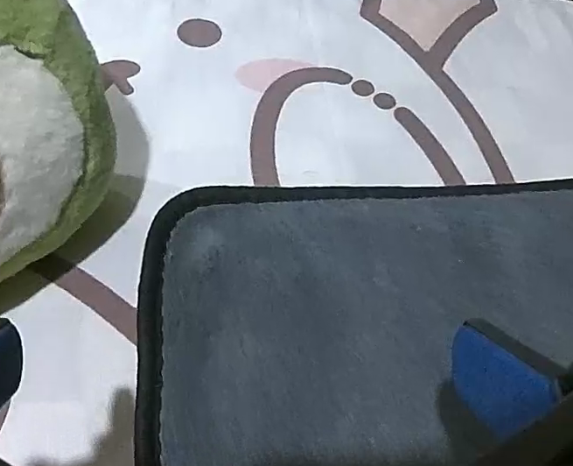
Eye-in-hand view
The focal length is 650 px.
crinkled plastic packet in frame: no
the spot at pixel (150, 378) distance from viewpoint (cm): 21.7
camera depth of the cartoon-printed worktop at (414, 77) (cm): 34.5
